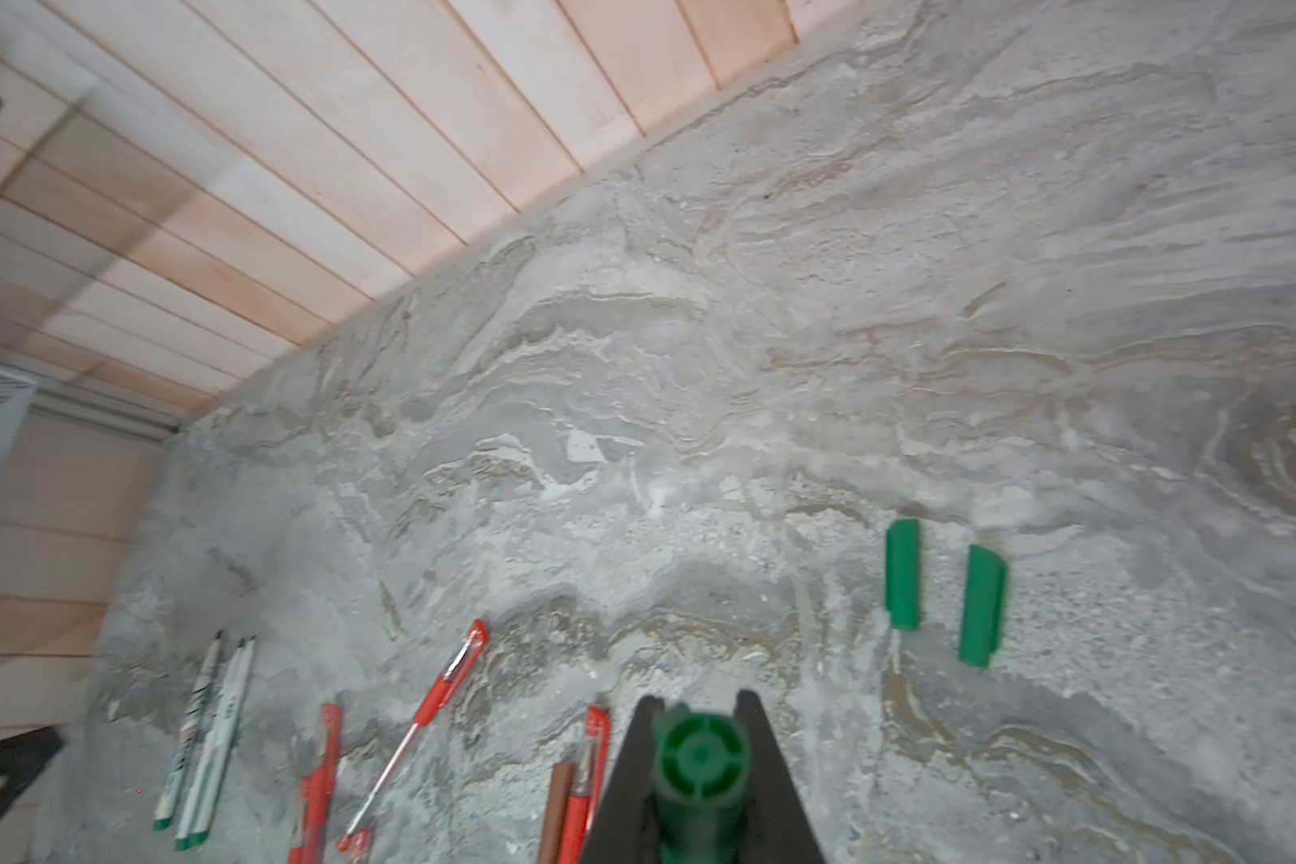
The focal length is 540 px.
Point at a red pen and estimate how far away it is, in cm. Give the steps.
Pixel: (454, 673)
Edges: (338, 843), (485, 627)
Size in pixels = √((485 - 338)² + (843 - 627)²) = 261 px
True size ≈ 15.7 cm
Distance from the camera = focal length × true size / size in pixels = 540 × 15.7 / 261 = 32.5 cm
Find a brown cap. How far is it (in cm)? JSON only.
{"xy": [561, 767], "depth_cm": 27.2}
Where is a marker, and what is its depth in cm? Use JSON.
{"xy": [212, 653], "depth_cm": 48.2}
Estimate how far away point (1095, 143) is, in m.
0.256
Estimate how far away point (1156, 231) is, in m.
0.231
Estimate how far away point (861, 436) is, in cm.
26.4
